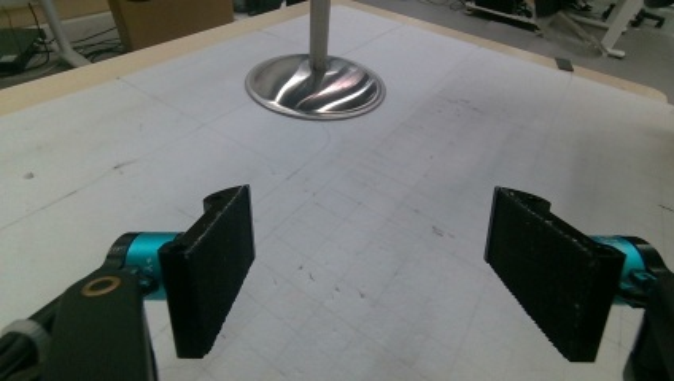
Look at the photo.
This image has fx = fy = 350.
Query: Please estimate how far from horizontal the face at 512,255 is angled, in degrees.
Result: 86
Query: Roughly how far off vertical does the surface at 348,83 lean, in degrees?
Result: 85
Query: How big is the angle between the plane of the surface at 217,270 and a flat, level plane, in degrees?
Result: 79
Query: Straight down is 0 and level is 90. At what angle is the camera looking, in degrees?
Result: 47
